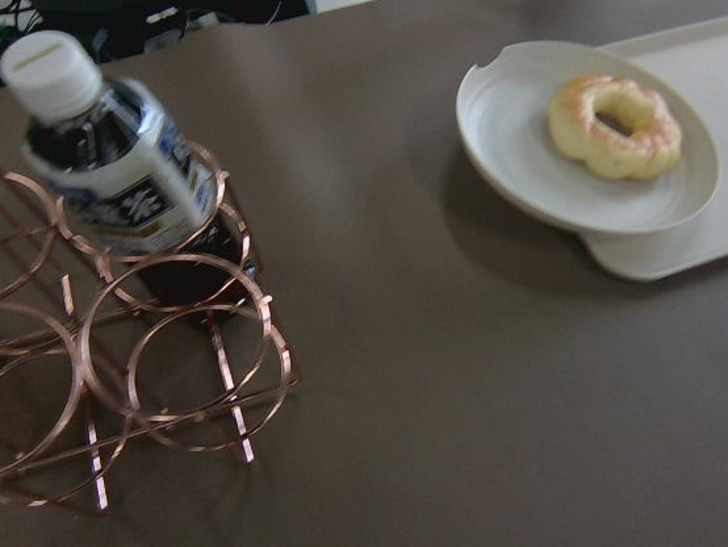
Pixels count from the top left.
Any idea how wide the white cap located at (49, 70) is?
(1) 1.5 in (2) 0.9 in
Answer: 1
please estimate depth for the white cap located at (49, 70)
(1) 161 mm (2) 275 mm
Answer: 2
